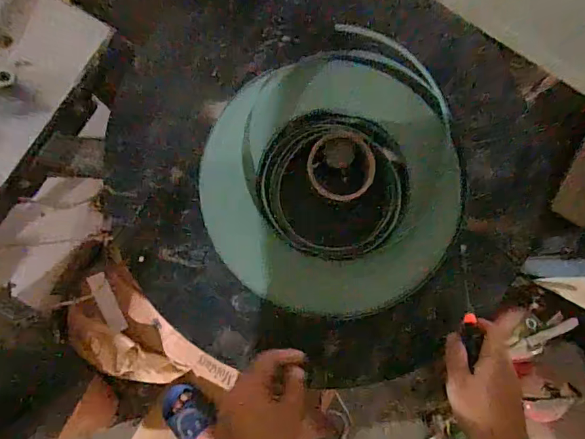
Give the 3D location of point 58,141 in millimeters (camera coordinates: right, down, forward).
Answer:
(-301, -101, 597)

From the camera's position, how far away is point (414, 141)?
58.8 centimetres

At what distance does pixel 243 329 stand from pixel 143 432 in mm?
888

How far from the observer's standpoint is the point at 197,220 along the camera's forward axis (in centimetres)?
58.0

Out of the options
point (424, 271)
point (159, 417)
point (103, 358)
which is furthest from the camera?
point (159, 417)

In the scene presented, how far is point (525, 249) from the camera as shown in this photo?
596 millimetres

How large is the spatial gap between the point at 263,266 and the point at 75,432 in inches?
46.63

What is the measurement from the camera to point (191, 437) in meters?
1.199

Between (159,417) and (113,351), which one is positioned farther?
(159,417)

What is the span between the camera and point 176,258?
1.915ft

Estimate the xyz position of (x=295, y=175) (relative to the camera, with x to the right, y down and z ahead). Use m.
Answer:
(0.005, -0.056, 0.564)

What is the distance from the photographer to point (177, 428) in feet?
3.909

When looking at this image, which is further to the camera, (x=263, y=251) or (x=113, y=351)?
(x=113, y=351)

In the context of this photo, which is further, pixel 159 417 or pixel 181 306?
pixel 159 417

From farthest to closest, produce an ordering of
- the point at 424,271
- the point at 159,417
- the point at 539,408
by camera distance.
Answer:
the point at 159,417 > the point at 539,408 > the point at 424,271

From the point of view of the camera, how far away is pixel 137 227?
0.589m

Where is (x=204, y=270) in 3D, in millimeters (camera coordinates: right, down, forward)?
(-113, 65, 582)

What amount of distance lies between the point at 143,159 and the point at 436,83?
1.308 ft

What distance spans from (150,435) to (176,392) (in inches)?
6.66

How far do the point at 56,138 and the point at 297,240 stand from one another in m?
0.338

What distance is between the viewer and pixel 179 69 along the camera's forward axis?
0.599 meters

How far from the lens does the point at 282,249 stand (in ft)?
1.867

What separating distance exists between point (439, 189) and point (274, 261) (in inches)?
9.35
